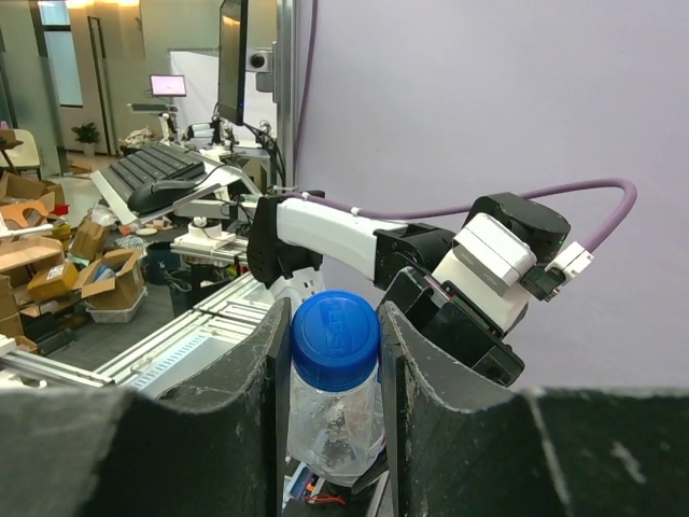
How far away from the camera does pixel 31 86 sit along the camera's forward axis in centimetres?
477.8

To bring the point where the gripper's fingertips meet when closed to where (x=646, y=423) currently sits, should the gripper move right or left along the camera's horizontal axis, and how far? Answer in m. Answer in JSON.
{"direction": "right", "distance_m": 0.026}

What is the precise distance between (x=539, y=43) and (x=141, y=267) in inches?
117.16

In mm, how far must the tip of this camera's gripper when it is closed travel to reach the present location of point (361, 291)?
688

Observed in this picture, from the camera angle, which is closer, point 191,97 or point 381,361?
point 381,361

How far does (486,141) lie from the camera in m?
0.68

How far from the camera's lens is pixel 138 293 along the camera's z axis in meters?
2.73

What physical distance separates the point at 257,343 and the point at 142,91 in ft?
17.72

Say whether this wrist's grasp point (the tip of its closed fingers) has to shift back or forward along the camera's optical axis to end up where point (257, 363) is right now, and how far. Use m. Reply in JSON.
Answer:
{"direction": "back", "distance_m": 0.058}

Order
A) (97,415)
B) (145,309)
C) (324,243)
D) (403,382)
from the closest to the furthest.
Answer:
(97,415), (403,382), (324,243), (145,309)

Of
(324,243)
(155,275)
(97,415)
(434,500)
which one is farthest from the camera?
(155,275)

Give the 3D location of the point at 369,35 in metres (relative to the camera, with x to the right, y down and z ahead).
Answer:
(0.044, -0.368, 0.685)

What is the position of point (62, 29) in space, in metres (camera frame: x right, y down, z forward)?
(-3.161, -2.602, 4.719)

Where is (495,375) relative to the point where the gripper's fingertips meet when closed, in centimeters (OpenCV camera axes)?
(9.2, 5.0, 9.8)

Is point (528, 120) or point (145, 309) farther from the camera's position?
point (145, 309)

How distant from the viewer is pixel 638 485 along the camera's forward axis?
3.0 cm

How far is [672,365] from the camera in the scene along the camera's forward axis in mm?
687

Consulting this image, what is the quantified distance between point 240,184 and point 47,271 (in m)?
2.29

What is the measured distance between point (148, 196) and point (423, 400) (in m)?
0.65

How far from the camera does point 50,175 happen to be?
502.6 centimetres

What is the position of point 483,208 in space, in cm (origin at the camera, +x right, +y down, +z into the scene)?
(10.7, -3.9, 32.1)

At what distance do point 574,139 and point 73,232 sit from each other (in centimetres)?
339.8

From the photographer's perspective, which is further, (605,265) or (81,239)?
(81,239)

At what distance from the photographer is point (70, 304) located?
2.49 meters

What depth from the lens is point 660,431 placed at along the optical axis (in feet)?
0.11

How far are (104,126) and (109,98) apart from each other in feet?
1.08

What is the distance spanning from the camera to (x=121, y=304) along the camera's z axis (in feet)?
8.42
